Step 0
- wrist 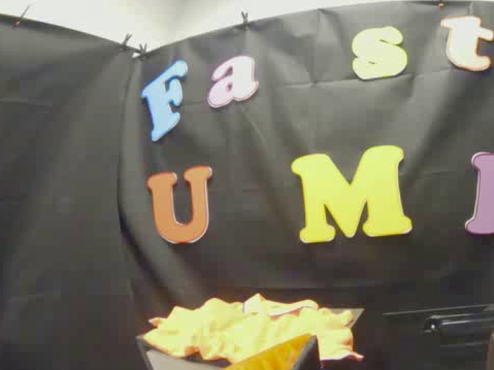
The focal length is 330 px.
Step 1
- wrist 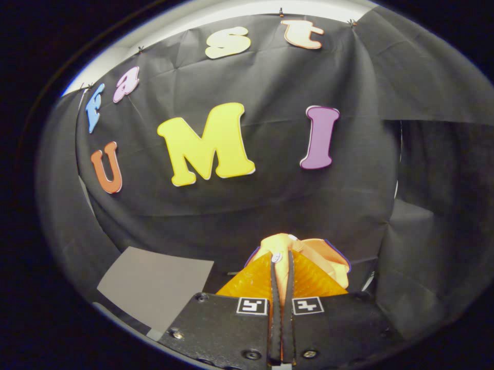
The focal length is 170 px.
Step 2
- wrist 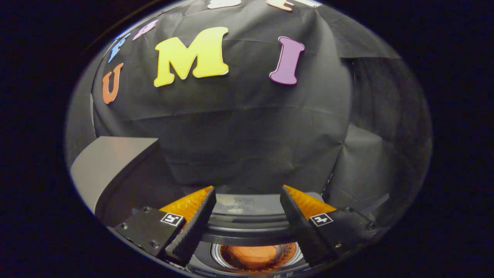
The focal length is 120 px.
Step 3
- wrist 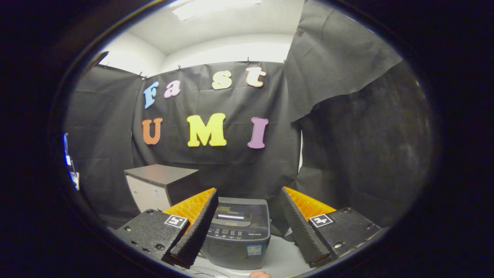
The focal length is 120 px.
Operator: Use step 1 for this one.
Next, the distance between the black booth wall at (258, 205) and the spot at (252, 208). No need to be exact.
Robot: roughly 4 centimetres
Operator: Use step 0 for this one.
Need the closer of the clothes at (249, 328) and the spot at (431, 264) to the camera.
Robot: Going with the clothes at (249, 328).
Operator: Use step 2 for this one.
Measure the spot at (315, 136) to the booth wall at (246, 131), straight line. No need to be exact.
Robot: It comes to 35 centimetres.
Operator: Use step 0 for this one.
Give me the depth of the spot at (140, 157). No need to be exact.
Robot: I'd say 136 centimetres.
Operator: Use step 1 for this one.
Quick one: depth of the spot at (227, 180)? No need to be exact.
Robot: Somewhere near 65 centimetres.
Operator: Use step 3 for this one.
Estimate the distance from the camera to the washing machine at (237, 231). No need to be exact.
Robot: Somewhere near 39 centimetres.
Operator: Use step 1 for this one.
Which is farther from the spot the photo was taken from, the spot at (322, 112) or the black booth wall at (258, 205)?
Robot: Looks like the black booth wall at (258, 205).
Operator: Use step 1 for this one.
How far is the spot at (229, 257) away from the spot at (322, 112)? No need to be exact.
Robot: They're about 92 centimetres apart.
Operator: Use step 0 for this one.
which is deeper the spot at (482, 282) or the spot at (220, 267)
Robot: The spot at (220, 267) is the farther one.
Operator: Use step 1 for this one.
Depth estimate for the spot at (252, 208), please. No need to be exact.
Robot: I'd estimate 70 centimetres.
